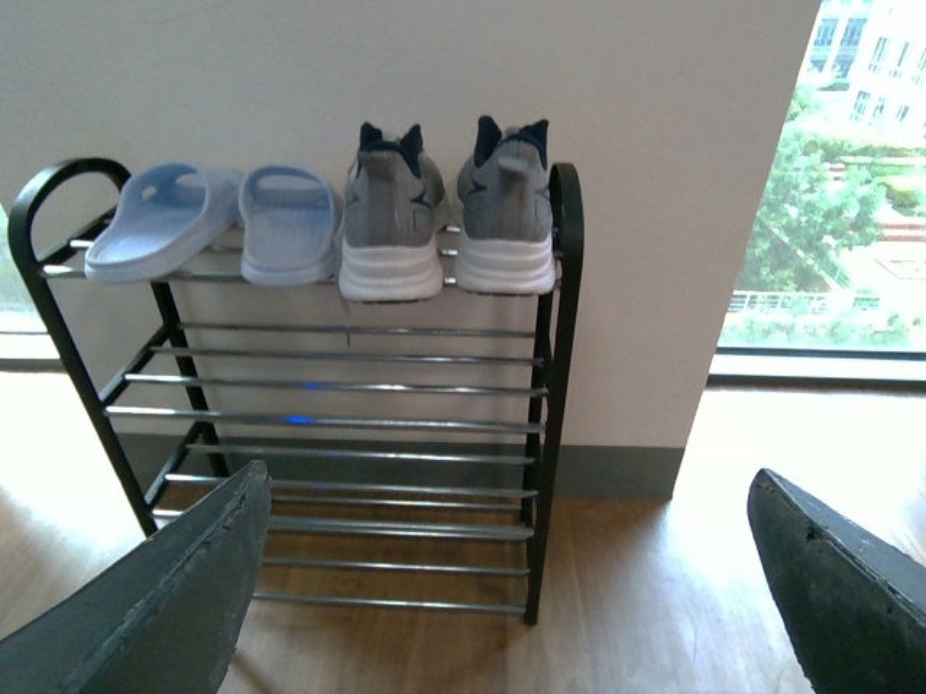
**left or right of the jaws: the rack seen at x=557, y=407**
Easy: right.

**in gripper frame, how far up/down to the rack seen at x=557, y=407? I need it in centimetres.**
It's 22.2 cm down in the gripper's frame.

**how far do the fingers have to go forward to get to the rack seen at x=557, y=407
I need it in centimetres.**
Roughly 33.7 cm.

